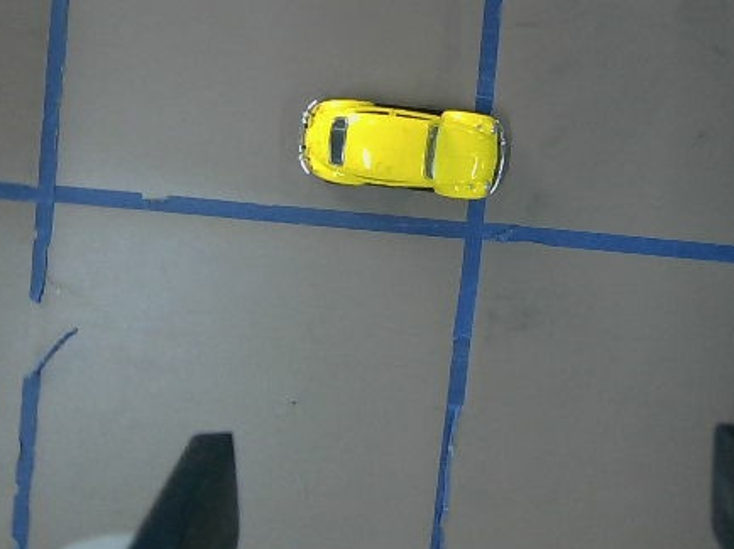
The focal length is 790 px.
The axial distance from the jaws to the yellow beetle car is 0.255 m.
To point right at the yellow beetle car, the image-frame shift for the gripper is up.
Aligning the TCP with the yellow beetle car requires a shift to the left.
